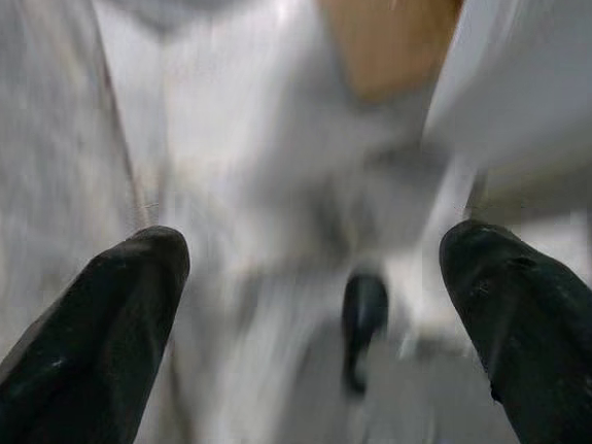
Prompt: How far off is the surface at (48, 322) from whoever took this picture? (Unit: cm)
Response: about 6.2 centimeters

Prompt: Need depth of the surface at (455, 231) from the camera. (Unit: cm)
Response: about 10.1 centimeters

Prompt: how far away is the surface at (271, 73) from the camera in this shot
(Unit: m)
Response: about 0.680 meters

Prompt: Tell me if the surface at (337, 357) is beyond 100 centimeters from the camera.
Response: no

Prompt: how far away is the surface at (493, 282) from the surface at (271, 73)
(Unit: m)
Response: about 0.658 meters

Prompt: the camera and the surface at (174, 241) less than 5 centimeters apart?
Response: no

